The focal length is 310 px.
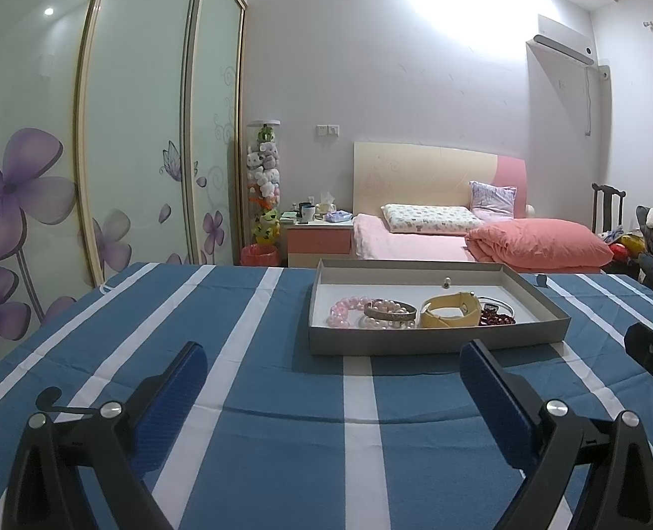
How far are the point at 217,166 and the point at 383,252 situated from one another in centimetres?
119.7

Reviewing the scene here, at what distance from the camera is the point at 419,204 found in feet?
7.389

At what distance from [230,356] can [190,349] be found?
0.222 metres

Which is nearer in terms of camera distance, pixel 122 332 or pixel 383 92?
pixel 122 332

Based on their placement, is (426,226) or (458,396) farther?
(426,226)

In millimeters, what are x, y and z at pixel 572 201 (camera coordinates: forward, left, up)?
(2226, -2365, 608)

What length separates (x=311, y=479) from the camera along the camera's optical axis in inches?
6.84

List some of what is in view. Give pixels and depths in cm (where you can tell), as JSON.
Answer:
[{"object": "yellow watch strap", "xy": [451, 314]}, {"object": "grey tray", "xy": [435, 341], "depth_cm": 30.1}, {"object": "small ring", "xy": [447, 282]}]

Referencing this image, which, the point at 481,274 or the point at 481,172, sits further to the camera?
the point at 481,172

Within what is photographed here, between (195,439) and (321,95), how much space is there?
236.4 cm

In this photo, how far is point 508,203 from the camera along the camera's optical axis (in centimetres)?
209.7

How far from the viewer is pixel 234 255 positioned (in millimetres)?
2305

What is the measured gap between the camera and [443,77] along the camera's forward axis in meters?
1.986

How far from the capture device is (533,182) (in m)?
2.206

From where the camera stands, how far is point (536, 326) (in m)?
0.292

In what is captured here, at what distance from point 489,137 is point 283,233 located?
1845mm

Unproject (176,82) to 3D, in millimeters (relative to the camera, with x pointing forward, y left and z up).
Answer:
(1210, 758, 908)

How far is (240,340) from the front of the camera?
1.095 feet
